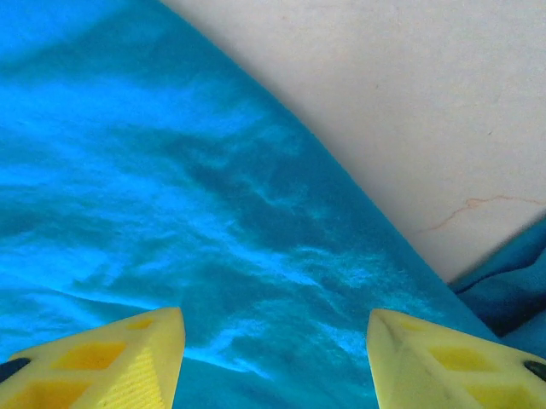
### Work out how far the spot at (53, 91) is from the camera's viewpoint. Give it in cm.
Roughly 13.7 centimeters from the viewpoint.

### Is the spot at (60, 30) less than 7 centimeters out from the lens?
No.

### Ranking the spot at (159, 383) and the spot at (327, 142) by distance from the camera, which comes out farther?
It's the spot at (327, 142).

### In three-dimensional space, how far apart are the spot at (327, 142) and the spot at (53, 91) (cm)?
Around 11.4 centimeters.

